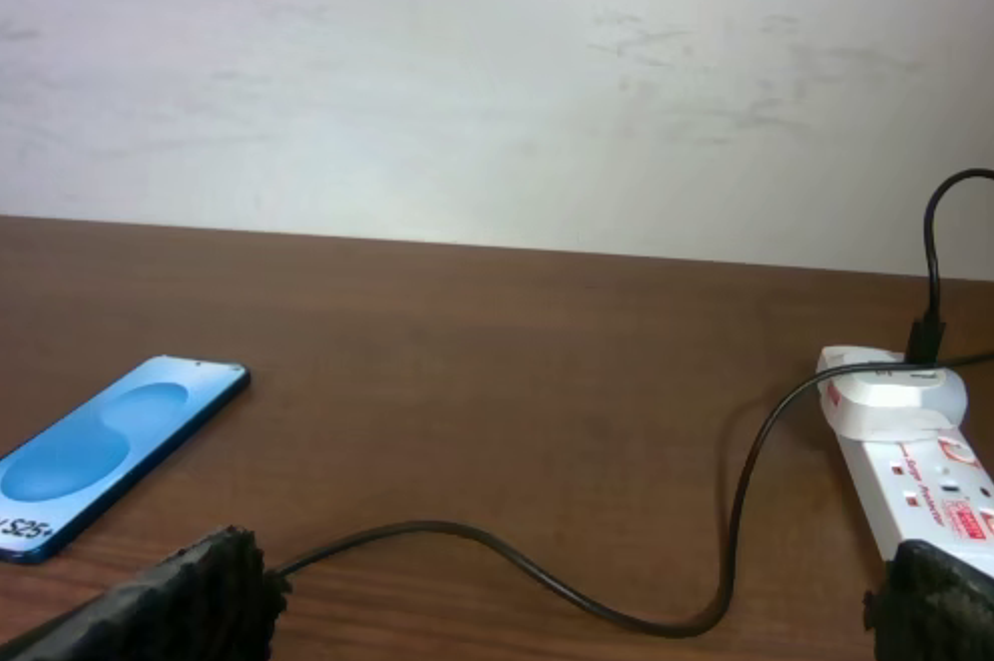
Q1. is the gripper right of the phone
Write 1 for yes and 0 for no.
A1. 1

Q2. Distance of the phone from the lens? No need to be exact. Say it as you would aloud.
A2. twelve inches

